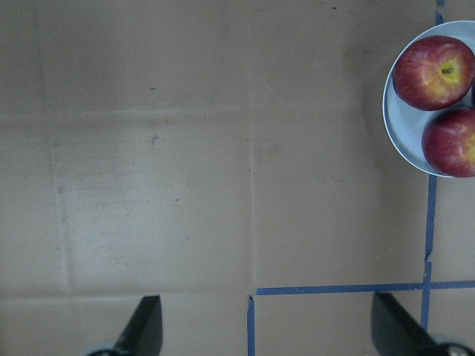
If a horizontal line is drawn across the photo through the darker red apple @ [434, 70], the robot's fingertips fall below it.
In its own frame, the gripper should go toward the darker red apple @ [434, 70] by 7.3 inches right and 5.8 inches up.
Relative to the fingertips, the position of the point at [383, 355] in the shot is lower.
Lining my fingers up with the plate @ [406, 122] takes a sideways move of 7.4 inches right.
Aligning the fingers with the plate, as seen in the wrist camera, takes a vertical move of 3.9 inches up.
